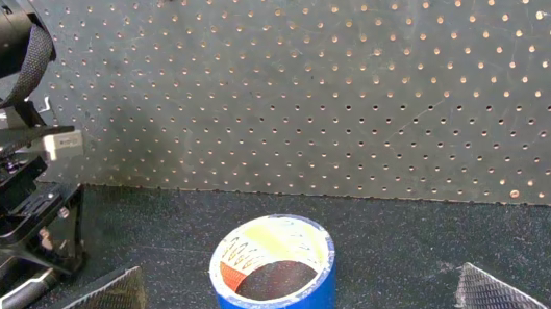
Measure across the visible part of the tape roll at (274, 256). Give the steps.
Physical size ≈ 8.5 cm
Edge pixels: (211, 281), (334, 281)
Size in the image = 334 − 211 = 123 px
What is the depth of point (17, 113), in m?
0.354
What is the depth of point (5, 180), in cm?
24.5
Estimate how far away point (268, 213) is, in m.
0.367
